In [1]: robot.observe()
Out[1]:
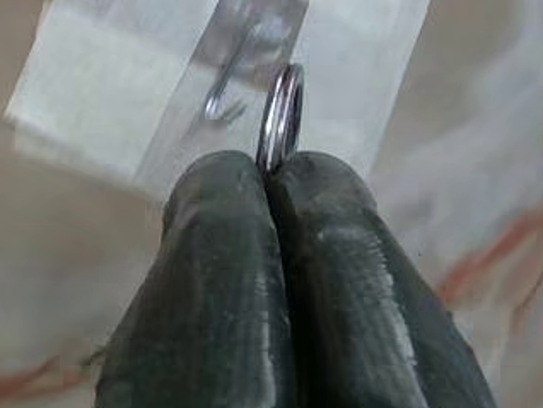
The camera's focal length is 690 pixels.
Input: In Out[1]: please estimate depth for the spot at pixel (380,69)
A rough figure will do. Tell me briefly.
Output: The spot at pixel (380,69) sits about 17 centimetres away.
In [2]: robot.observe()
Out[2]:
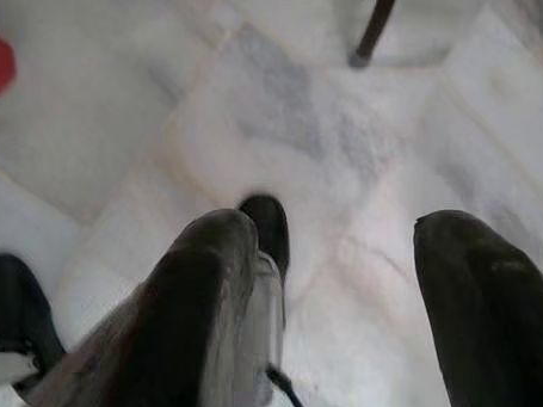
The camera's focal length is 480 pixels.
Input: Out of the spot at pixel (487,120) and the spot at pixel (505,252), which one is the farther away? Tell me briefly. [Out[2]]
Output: The spot at pixel (487,120) is the more distant one.
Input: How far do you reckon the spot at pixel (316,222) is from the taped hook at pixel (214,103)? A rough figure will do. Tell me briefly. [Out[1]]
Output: I get 9 centimetres.
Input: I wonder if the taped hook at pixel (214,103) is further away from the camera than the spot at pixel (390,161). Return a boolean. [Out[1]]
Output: False
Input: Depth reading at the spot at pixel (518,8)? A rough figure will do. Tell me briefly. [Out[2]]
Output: I'd estimate 64 centimetres.
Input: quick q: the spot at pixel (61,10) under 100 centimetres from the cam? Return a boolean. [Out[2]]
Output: True
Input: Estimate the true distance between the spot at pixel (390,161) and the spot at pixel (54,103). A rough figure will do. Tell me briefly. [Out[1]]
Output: Estimated: 9 centimetres.
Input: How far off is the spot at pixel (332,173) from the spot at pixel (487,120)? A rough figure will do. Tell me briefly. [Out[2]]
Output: I'd say 23 centimetres.
